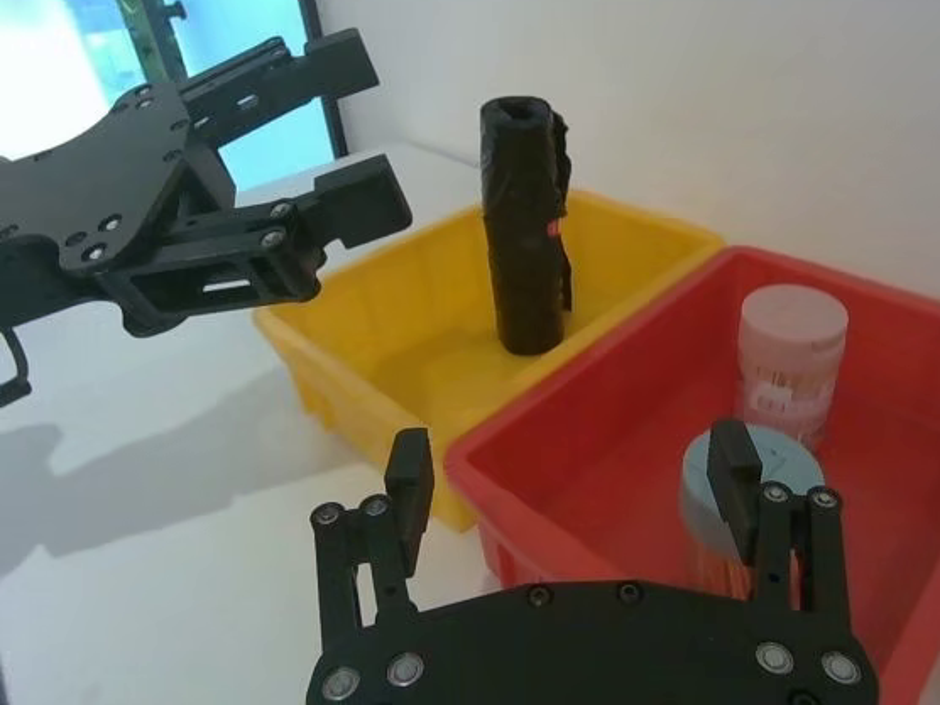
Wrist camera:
width of the black rolled garbage bag in scene	4.6 centimetres
the black rolled garbage bag max extent	16.7 centimetres
foreground pick, the black rolled garbage bag vs the pink jar	the pink jar
